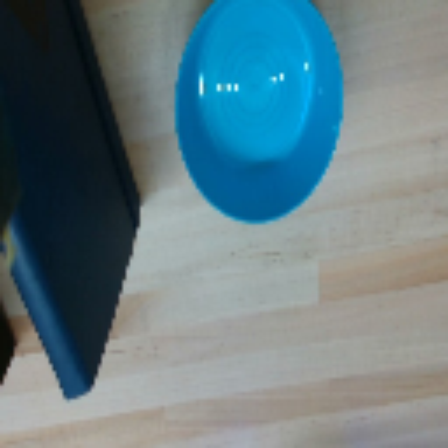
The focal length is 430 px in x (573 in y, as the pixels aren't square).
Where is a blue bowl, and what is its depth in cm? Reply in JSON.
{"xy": [260, 103], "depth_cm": 33.2}
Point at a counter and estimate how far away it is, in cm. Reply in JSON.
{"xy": [299, 334], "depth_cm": 41.0}
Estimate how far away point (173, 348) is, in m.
0.415
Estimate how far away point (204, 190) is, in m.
0.311
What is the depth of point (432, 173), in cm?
35.5
